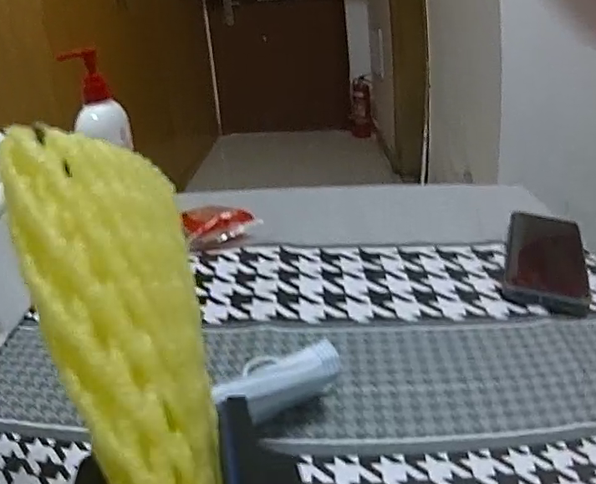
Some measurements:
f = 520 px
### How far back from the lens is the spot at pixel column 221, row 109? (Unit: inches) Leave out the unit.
155.3

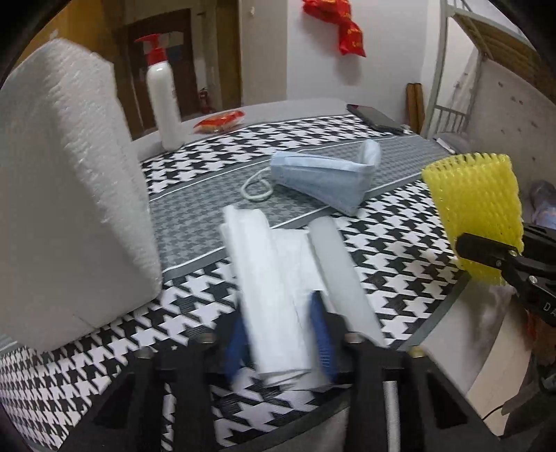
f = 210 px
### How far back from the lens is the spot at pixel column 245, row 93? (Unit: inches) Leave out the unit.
64.3

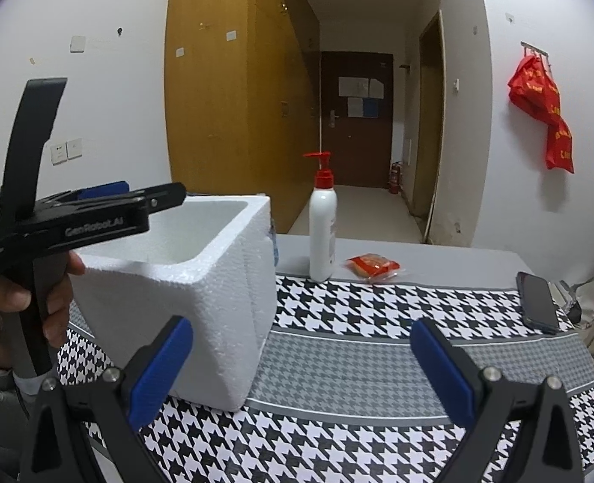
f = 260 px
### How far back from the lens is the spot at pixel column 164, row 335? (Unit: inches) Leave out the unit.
3.5

